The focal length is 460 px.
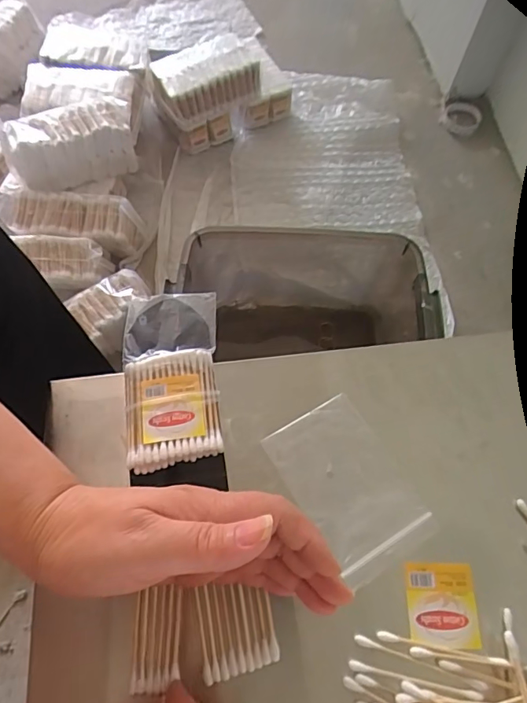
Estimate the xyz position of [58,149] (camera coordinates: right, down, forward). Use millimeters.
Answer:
(-353, -348, 793)

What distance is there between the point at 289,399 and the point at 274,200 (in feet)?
2.423

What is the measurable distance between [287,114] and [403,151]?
278 millimetres

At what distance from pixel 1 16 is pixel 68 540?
1266 millimetres

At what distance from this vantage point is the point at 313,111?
1063 mm

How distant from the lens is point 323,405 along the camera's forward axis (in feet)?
1.030

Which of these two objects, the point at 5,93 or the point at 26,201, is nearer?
the point at 26,201

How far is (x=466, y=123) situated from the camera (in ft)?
3.454

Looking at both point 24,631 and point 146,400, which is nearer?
point 146,400

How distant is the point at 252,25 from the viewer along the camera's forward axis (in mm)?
1240

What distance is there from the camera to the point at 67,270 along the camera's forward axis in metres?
0.777

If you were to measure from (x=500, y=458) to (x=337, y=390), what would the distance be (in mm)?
114

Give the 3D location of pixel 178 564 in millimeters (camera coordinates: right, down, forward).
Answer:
(-36, 91, 197)

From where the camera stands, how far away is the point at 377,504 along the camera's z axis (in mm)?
289

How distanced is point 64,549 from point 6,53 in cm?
122.6

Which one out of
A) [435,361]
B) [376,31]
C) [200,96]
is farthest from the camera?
[376,31]

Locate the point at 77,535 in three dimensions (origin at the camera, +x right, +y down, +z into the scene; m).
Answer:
(-0.083, 0.082, 0.205)

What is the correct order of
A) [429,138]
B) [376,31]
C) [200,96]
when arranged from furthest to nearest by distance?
[376,31]
[429,138]
[200,96]

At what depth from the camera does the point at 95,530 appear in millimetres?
204

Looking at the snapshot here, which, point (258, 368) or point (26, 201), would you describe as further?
point (26, 201)

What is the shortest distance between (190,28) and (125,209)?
750 millimetres

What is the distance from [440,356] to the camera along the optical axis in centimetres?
32.7

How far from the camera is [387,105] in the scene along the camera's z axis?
3.428 ft
